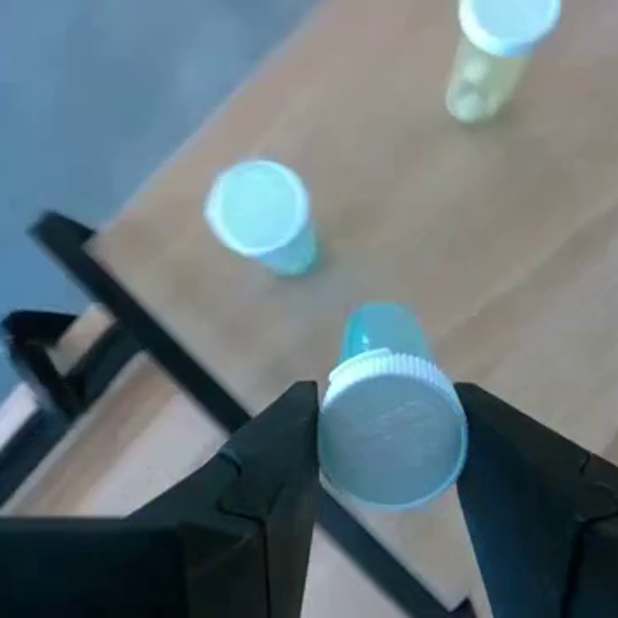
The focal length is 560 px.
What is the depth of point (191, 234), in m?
0.218
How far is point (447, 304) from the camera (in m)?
0.207
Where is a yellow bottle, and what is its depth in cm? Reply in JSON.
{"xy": [486, 62], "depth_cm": 17.3}
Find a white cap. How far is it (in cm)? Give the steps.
Position in the image: (498, 28)
Edges: (462, 28), (553, 28)
Size in pixels = 553 - 462 = 91 px
Actual size ≈ 2.5 cm
Distance = focal length × actual size / size in pixels = 560 × 2.5 / 91 = 15.4 cm
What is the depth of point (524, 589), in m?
0.074
